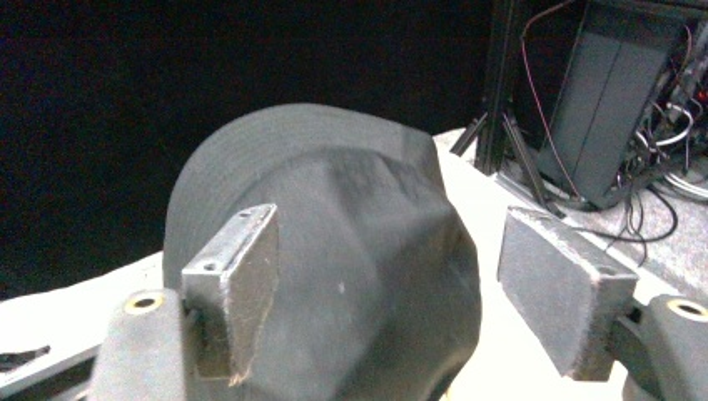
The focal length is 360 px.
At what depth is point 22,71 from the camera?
0.78 meters

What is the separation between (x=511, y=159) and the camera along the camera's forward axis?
1517mm

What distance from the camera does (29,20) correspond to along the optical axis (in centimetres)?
74.5

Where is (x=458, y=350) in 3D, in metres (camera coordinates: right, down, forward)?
(0.056, 0.080, 0.193)

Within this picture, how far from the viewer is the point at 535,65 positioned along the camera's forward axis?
4.182 ft

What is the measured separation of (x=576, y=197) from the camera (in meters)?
1.38

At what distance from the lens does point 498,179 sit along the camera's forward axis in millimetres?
1541

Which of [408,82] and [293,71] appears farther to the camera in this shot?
[408,82]

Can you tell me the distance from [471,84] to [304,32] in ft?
2.33

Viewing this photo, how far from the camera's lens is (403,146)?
0.924ft

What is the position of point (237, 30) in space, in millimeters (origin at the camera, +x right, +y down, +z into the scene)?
(-297, -436, 930)

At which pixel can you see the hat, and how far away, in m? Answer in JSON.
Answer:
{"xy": [351, 276], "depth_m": 0.156}

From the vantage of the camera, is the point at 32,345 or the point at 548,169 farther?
the point at 548,169

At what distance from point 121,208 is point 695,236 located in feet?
6.11

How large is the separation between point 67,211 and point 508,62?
1.46 m

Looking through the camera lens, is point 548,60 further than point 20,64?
Yes

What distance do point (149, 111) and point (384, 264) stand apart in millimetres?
992

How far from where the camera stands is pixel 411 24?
113.8cm
